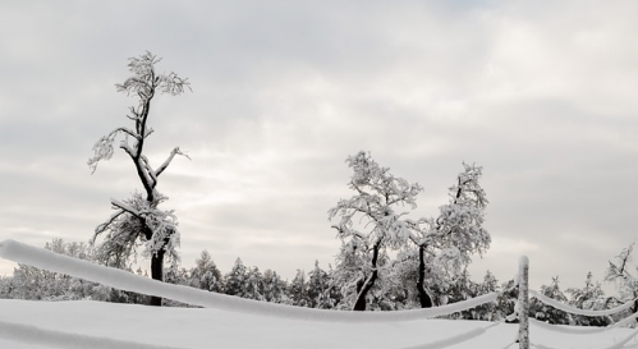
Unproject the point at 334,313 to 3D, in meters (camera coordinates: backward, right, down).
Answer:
(-4.52, 0.12, 1.11)

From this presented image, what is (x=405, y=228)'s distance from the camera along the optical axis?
27.6 meters

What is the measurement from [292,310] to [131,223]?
19.3 meters

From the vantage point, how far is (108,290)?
163 feet

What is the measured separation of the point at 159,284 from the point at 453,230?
26.4m

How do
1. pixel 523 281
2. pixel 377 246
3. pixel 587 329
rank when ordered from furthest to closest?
1. pixel 377 246
2. pixel 587 329
3. pixel 523 281

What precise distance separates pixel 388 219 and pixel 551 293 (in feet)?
133

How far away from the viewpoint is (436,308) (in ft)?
18.8

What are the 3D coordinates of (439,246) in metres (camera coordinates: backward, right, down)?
(-28.26, 5.93, 3.55)

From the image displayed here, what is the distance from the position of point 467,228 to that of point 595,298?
2126cm

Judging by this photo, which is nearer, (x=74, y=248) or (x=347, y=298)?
(x=347, y=298)

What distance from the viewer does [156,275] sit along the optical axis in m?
20.8

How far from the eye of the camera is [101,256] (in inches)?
861

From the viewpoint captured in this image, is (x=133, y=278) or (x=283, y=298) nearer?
(x=133, y=278)

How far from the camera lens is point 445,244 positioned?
28242mm

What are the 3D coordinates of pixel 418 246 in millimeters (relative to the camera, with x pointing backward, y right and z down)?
(-28984, 5056, 3647)

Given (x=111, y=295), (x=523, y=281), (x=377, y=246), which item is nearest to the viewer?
(x=523, y=281)

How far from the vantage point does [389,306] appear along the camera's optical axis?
147 feet

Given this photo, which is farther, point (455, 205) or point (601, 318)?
point (601, 318)

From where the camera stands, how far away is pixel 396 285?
102 ft

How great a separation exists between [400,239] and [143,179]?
41.5ft

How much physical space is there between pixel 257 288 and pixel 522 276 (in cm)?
5573

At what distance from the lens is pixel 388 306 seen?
45.3 m
